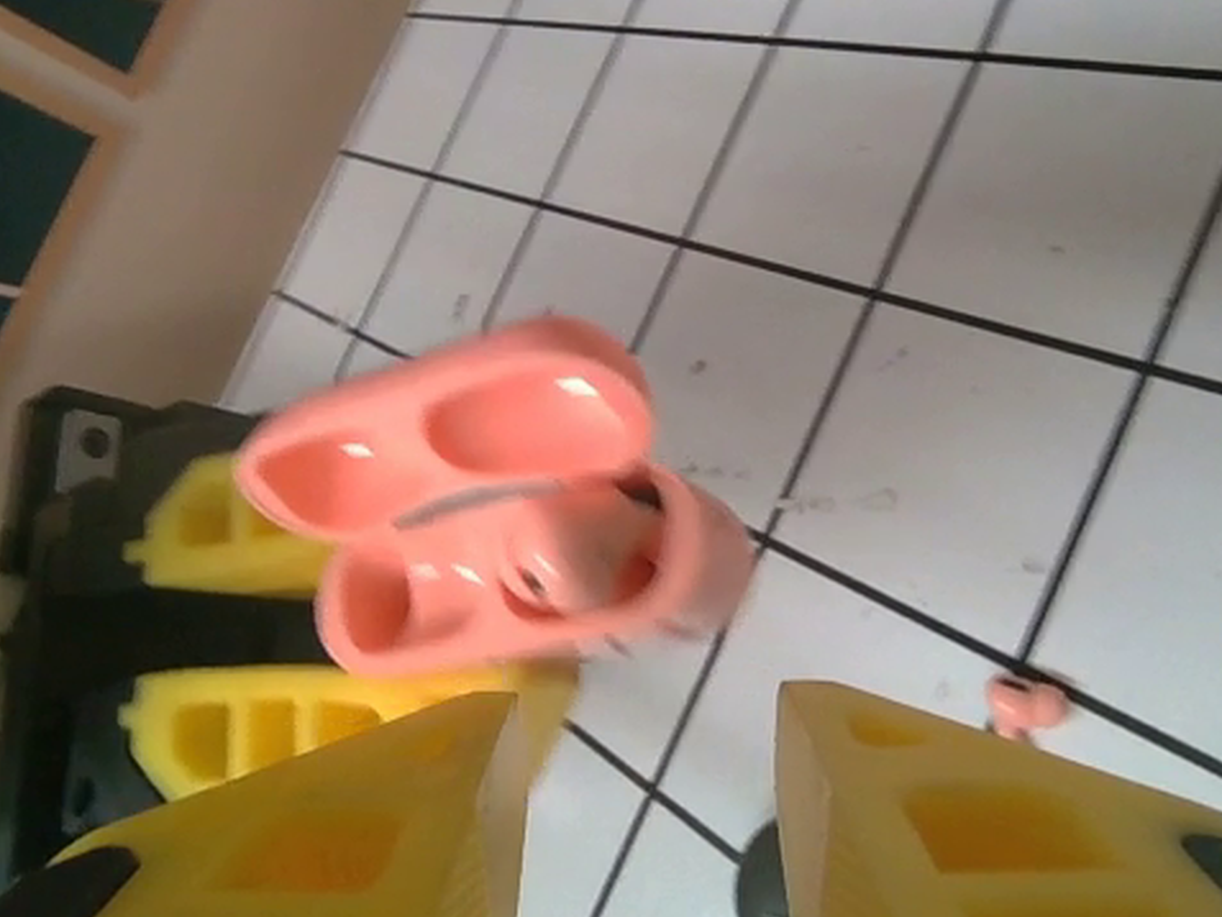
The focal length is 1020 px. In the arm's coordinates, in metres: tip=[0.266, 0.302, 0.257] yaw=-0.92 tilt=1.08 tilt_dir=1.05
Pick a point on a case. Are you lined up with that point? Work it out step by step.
Case: at (488, 498)
Going straight down, the gripper lands at: (1194, 835)
Error right in the picture: about -0.032 m
Error up in the picture: about 0.034 m
Picture right, in the arm's axes = (cos(yaw), sin(yaw)) = (cos(-0.92), sin(-0.92)) = (0.606, -0.796)
Picture up, in the arm's axes = (-sin(yaw), cos(yaw)) = (0.796, 0.606)
Move = error right * picture right + error up * picture up = -0.032 * (0.606, -0.796) + 0.034 * (0.796, 0.606) = (0.008, 0.046) m
Target = tip + move = (0.266, 0.302) + (0.008, 0.046) = (0.274, 0.348) m
Distance to move = sqrt(0.008^2 + 0.046^2) = 0.047 m
Lined up (within 0.02 m)? 0.047 >= 0.02, so no
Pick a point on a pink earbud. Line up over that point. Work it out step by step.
Pink earbud: at (1026, 703)
Going straight down, the gripper lands at: (1194, 835)
Error right in the picture: about -0.034 m
Error up in the picture: about 0.037 m
Picture right, in the arm's axes = (cos(yaw), sin(yaw)) = (cos(-0.92), sin(-0.92)) = (0.606, -0.796)
Picture up, in the arm's axes = (-sin(yaw), cos(yaw)) = (0.796, 0.606)
Move = error right * picture right + error up * picture up = -0.034 * (0.606, -0.796) + 0.037 * (0.796, 0.606) = (0.009, 0.049) m
Target = tip + move = (0.266, 0.302) + (0.009, 0.049) = (0.275, 0.351) m
Distance to move = sqrt(0.009^2 + 0.049^2) = 0.050 m
Lined up before moving (within 0.02 m)? 0.050 >= 0.02, so no
